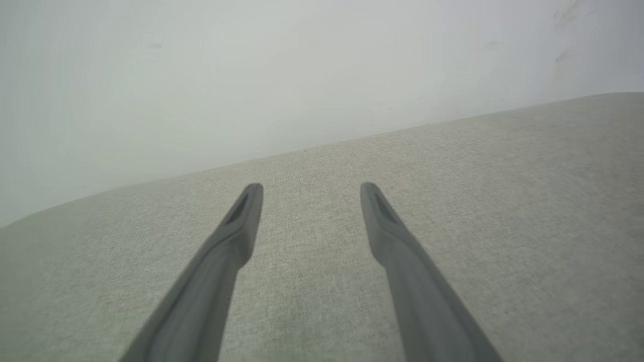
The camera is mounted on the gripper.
**Question:** depth of the pale wall near (200, 75)
Options: 0.966 m | 4.577 m | 2.102 m | 0.444 m
**Answer:** 0.444 m

**Question:** Find the depth of the point at (463, 151).
Options: 0.522 m | 1.873 m | 0.275 m | 0.989 m
**Answer:** 0.275 m

**Question:** Give the depth of the point at (389, 326) relative to the camera.
Options: 0.073 m | 0.133 m
**Answer:** 0.133 m

**Question:** The point at (163, 98) nearer to the lens than the point at (466, 207)?
Options: No | Yes
**Answer:** No

**Question:** Identify whichever of the point at (384, 126) and the point at (61, 340) lies farther from the camera.
Options: the point at (61, 340) | the point at (384, 126)
**Answer:** the point at (384, 126)

**Question:** How far back from the lens is the point at (134, 60)?
Options: 0.245 m | 0.691 m | 0.412 m | 0.146 m
**Answer:** 0.412 m

